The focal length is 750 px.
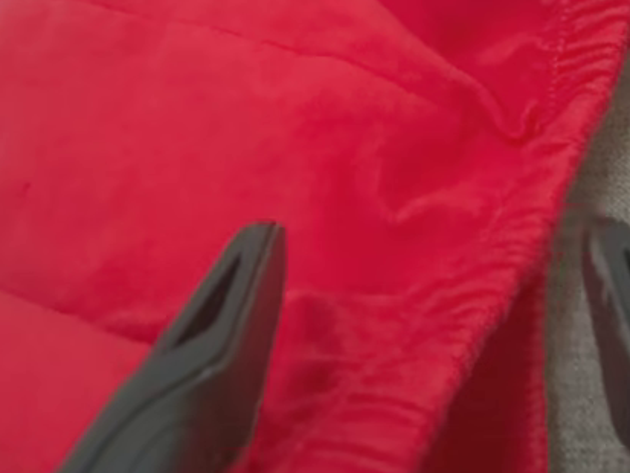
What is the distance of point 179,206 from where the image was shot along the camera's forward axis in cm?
15.6

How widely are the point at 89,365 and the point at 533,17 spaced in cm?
9.9

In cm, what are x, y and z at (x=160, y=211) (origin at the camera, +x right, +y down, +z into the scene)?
(-3.0, -0.5, 15.9)

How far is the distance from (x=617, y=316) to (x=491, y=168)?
0.172 feet

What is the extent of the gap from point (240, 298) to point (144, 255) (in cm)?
6.9

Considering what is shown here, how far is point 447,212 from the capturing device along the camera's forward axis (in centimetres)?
12.9

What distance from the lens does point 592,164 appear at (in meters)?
0.133

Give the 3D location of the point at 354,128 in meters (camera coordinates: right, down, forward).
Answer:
(0.007, -0.020, 0.139)

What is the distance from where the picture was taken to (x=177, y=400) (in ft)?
0.271

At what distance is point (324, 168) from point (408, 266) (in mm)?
25

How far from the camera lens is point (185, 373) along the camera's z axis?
0.279 ft

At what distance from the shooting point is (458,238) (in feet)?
0.412

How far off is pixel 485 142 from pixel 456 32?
0.091ft

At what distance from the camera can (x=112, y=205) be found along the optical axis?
0.167m

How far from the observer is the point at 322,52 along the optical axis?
150 millimetres

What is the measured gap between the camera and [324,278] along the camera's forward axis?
0.436 feet

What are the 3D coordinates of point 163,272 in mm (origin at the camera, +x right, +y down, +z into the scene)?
(-28, 7, 153)

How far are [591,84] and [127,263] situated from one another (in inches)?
3.80
